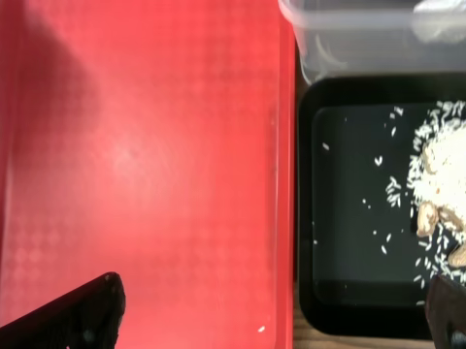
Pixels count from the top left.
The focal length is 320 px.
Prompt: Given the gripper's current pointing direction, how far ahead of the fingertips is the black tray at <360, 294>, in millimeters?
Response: 119

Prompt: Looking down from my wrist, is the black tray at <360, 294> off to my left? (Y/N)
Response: N

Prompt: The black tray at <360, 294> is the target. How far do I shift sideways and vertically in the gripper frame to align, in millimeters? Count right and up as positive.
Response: 69, -123

